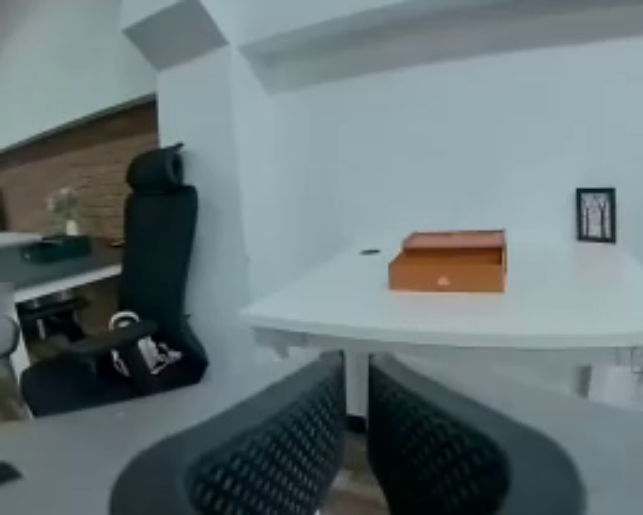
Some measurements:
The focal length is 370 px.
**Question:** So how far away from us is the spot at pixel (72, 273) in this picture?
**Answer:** 154.3 cm

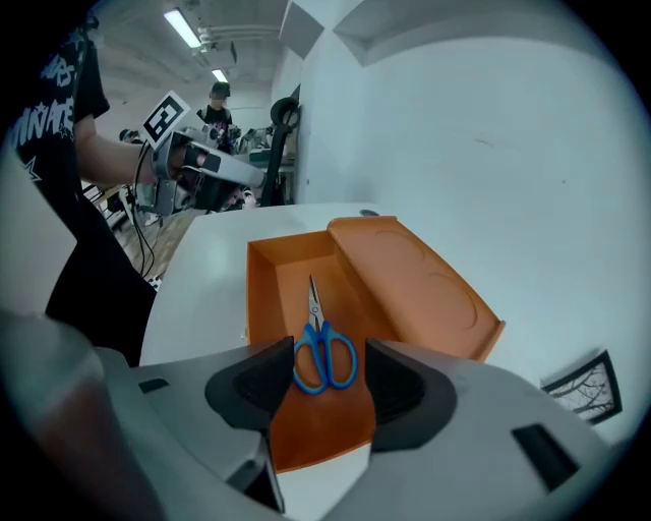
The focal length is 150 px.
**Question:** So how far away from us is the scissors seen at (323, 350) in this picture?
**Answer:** 17.4 cm

